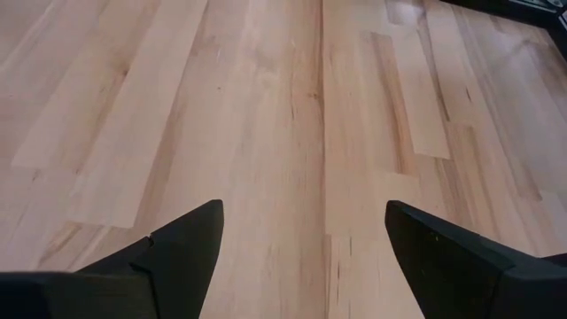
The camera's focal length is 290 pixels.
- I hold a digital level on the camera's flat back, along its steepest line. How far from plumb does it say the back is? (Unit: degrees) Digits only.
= 59
